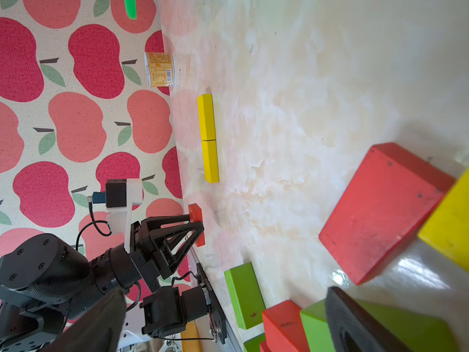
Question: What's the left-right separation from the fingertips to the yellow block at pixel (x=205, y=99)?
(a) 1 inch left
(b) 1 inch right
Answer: (a)

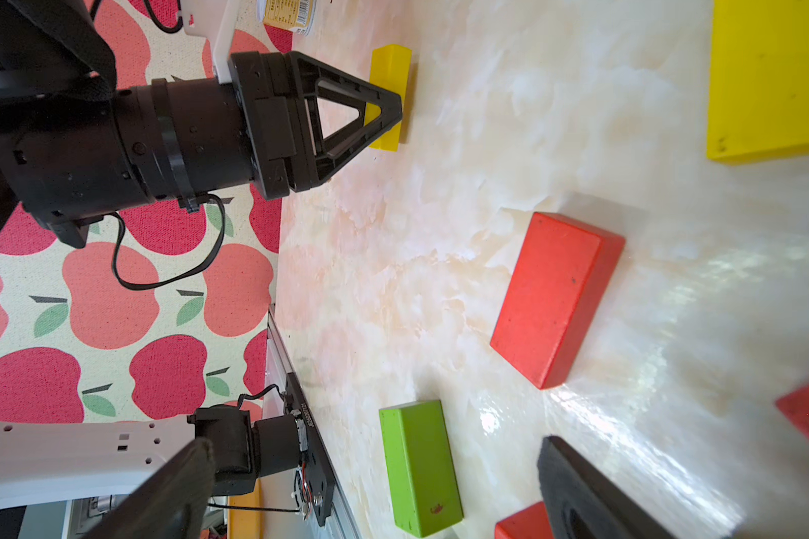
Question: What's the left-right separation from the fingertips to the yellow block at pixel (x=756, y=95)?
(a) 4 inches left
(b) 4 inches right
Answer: (b)

